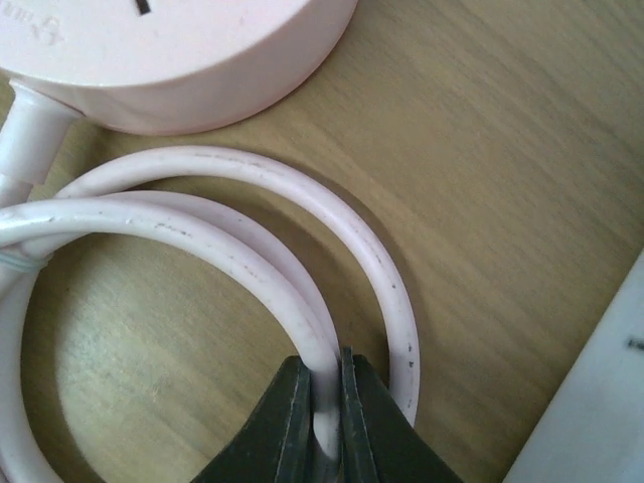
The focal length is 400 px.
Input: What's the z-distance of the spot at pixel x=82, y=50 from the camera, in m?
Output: ~0.064 m
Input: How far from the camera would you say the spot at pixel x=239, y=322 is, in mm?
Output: ~97 mm
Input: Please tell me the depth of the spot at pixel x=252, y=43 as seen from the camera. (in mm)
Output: ~64 mm
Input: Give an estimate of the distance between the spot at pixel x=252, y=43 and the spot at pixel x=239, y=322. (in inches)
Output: ~2.5 in
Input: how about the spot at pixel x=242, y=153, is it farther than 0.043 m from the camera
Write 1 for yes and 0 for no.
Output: 1
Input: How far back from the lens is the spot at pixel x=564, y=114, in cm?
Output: ~9.9 cm
